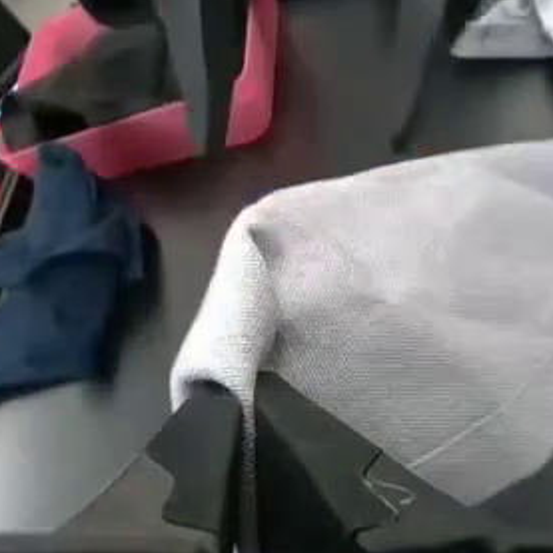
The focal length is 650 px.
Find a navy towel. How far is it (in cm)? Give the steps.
Pixel: (64, 262)
Edges: (3, 393), (91, 177)
Apparent size = √((91 - 3)² + (393 - 177)²) = 233 px
Real size ≈ 19.2 cm
Depth = focal length · real size / apparent size = 650 · 19.2 / 233 = 53.6 cm
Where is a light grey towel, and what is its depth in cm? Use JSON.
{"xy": [450, 288], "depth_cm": 13.0}
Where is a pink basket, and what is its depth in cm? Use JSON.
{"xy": [144, 140], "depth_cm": 55.2}
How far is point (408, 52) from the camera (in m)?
0.17
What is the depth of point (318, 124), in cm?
51.2
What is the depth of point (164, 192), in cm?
56.1
